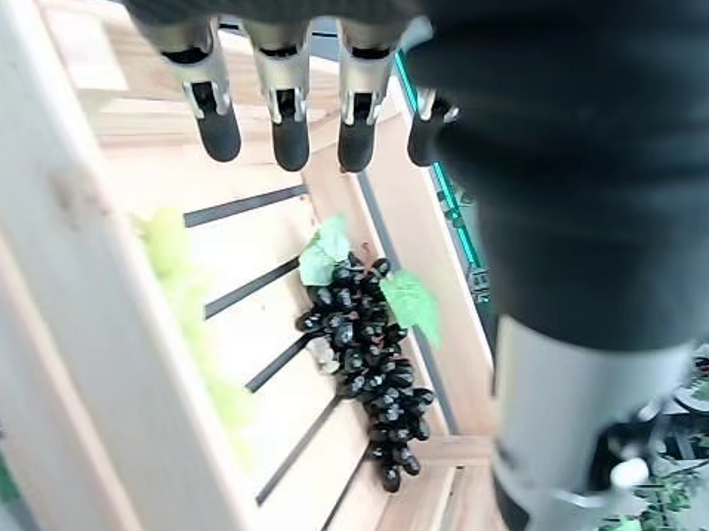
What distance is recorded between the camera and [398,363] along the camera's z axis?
0.439 m

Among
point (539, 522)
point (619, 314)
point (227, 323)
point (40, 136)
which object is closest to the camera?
point (619, 314)

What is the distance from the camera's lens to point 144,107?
243 millimetres

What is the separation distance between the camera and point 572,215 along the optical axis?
5.8 cm

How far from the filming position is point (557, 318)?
0.227 feet

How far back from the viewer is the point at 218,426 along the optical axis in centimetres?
14.7

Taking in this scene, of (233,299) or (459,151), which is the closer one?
(459,151)

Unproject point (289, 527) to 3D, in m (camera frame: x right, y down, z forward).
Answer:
(-0.045, 0.182, 0.306)

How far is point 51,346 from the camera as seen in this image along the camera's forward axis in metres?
0.156

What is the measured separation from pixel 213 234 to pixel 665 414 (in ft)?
0.941

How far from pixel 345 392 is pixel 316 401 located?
0.045 metres

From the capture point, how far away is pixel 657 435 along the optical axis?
8.3cm

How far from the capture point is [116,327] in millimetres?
142

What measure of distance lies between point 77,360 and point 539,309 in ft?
0.491

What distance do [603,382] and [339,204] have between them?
38.2cm

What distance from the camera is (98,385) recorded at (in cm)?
15.2

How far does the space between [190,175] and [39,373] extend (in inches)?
7.35

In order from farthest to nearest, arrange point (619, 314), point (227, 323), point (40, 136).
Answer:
point (227, 323)
point (40, 136)
point (619, 314)

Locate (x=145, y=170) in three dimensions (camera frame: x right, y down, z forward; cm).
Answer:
(-12.6, -5.7, 28.0)

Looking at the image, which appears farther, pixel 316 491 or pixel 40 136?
pixel 316 491

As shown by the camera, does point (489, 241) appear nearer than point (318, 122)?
Yes

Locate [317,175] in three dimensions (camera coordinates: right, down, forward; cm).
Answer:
(-3.5, -8.4, 44.3)
